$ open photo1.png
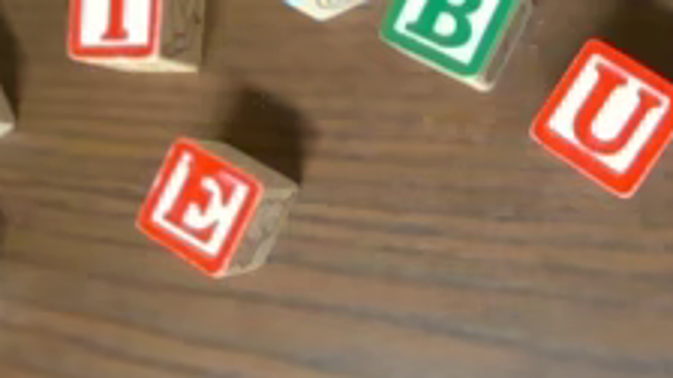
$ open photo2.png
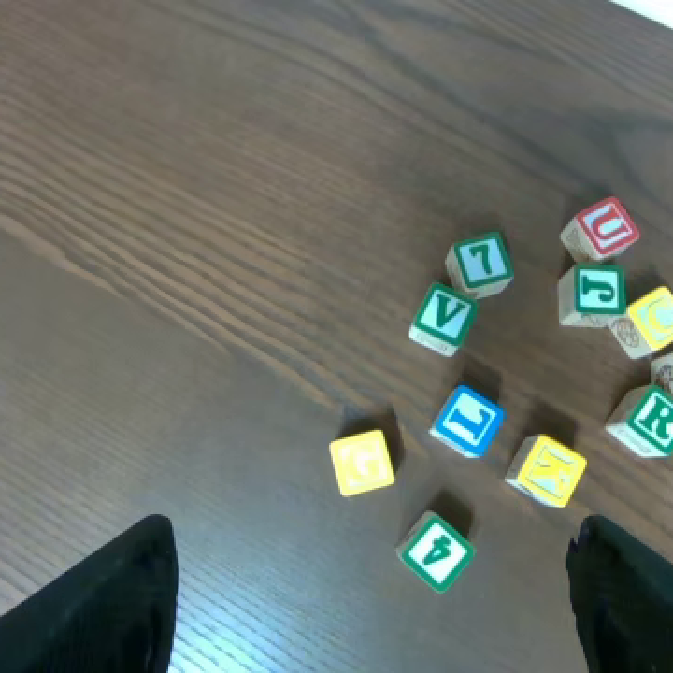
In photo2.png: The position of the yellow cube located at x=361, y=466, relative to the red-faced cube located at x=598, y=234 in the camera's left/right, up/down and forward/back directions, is 14.1 centimeters to the left, 13.1 centimeters down and 3.2 centimeters back.
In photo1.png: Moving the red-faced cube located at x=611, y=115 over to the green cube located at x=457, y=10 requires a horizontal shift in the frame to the left.
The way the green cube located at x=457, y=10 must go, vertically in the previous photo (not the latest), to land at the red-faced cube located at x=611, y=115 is down.
